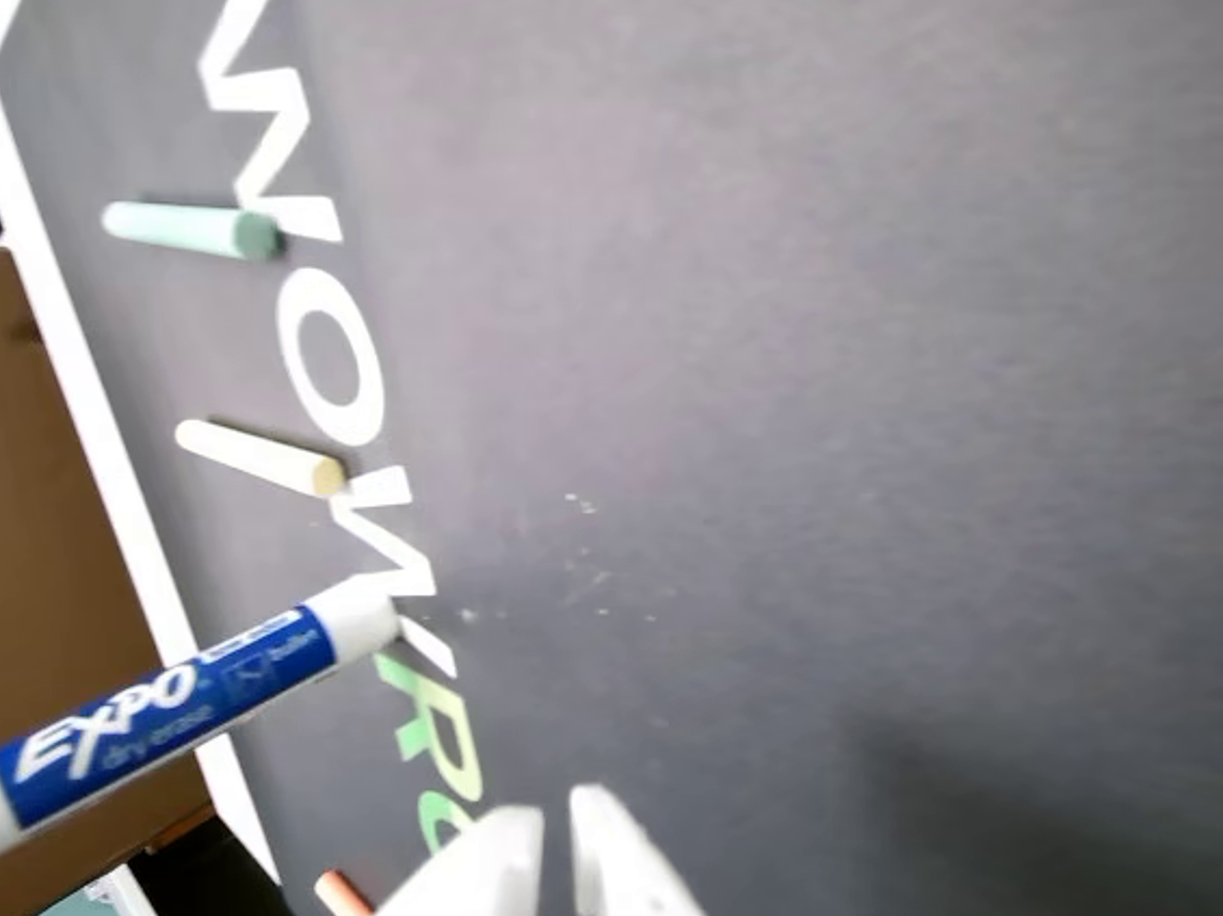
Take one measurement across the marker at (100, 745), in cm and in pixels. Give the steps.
Actual size ≈ 1.6 cm
Opposite edges: (81, 709), (120, 782)
Apparent size = √((120 − 81)² + (782 − 709)²) = 83 px
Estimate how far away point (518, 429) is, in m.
0.123
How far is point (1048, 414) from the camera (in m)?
0.068
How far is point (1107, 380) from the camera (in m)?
0.064
